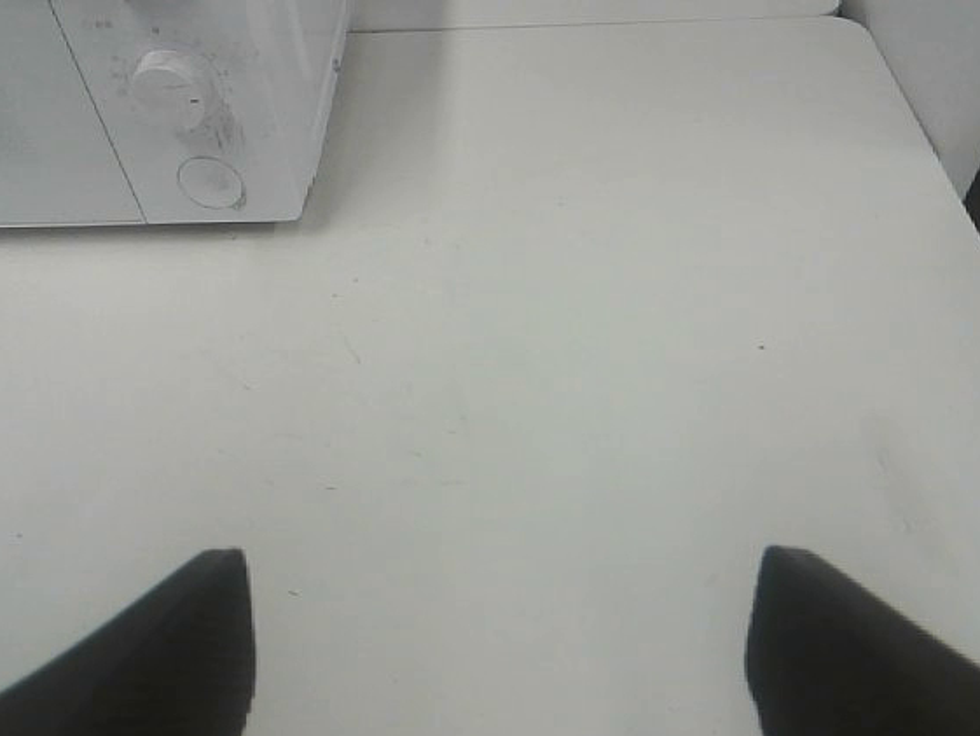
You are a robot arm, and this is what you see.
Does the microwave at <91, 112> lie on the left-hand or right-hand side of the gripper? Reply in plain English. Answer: Left, judging by the image.
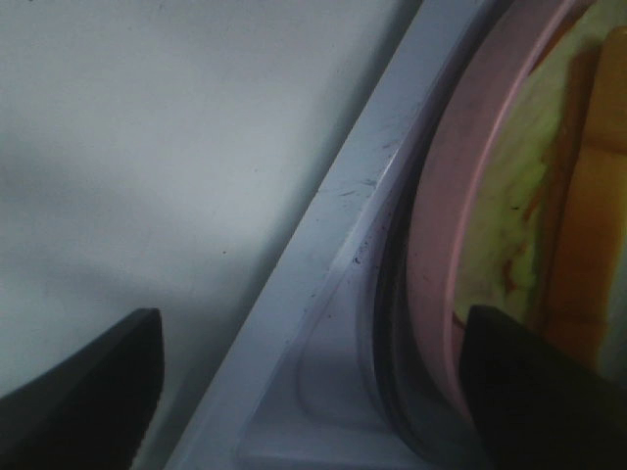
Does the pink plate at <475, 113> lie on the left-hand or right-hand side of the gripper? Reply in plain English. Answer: Right, judging by the image.
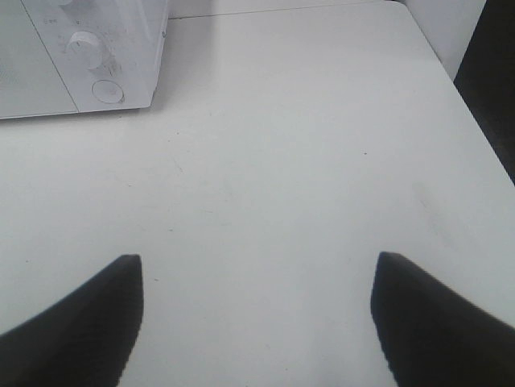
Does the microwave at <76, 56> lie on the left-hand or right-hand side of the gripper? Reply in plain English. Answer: Left, judging by the image.
